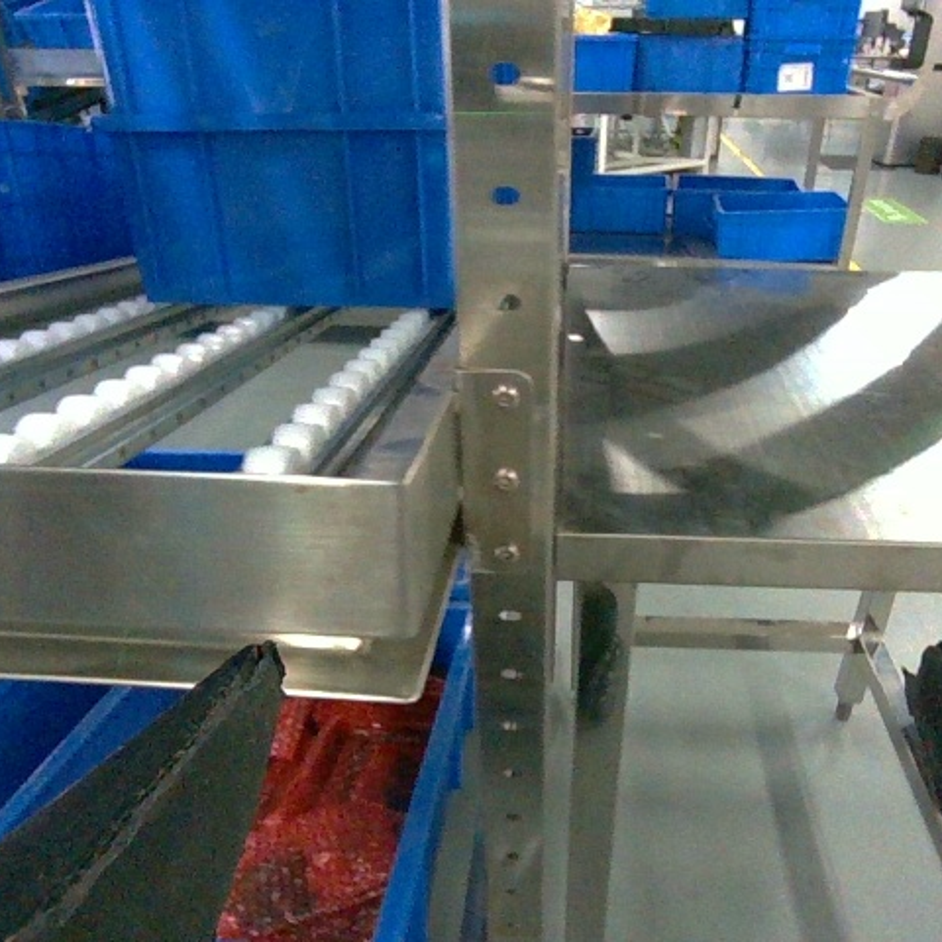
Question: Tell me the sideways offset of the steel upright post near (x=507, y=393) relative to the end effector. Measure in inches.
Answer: Approximately 0.8 in to the left.

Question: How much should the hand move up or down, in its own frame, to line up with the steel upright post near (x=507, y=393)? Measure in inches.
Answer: Go 3.5 in down.

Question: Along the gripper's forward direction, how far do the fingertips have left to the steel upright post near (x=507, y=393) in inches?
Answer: About 11.6 in, forward only.

